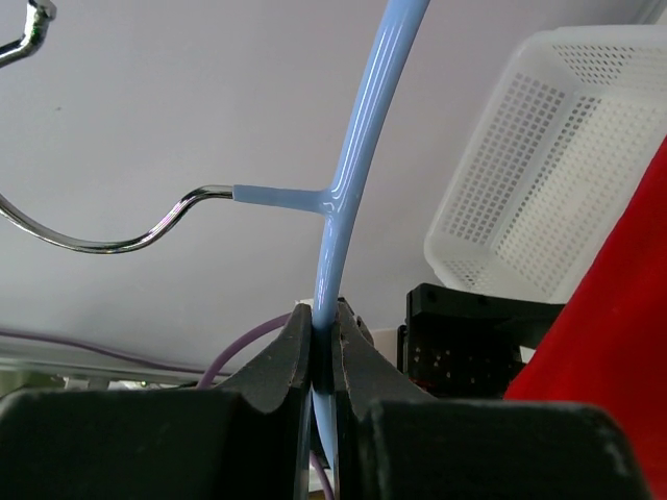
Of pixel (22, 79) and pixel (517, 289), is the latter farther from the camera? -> Yes
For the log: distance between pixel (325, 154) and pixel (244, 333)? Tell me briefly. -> Looks like 37.6 cm.
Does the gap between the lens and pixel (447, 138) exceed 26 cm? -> Yes
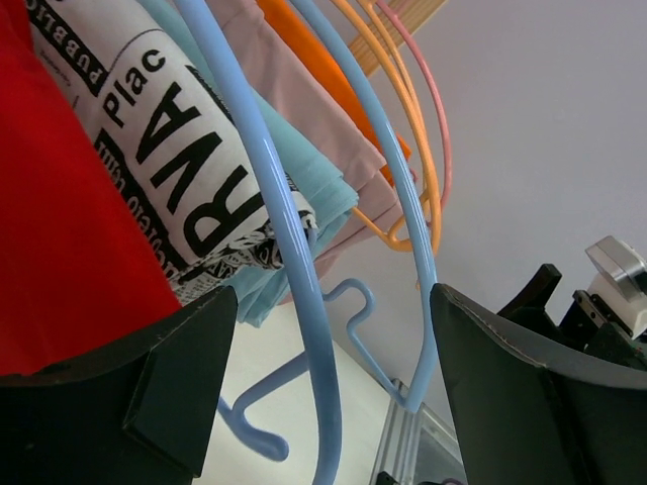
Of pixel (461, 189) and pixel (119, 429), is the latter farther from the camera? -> No
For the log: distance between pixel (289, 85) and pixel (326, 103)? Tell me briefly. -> Looks like 3.9 cm.
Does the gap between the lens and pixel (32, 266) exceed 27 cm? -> No
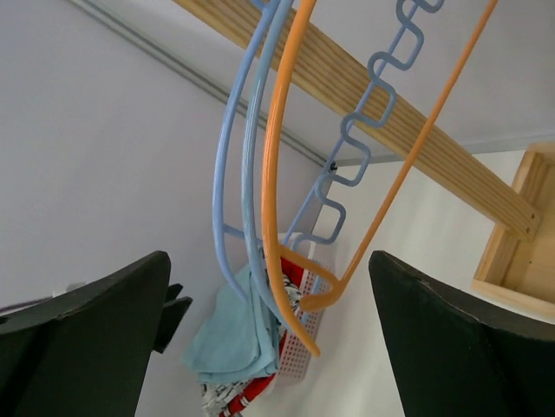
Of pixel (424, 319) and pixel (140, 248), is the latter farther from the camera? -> Yes
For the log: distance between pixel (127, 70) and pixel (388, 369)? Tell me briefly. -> Looks like 80.9 cm.
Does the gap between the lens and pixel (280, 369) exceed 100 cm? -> No
